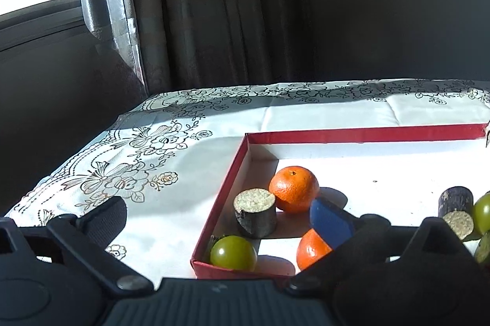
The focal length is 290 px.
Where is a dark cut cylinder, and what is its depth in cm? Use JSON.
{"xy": [254, 212], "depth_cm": 21.1}
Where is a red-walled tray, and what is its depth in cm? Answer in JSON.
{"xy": [352, 133], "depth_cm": 29.5}
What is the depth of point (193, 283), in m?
0.061
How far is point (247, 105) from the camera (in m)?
0.488
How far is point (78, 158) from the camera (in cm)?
41.8
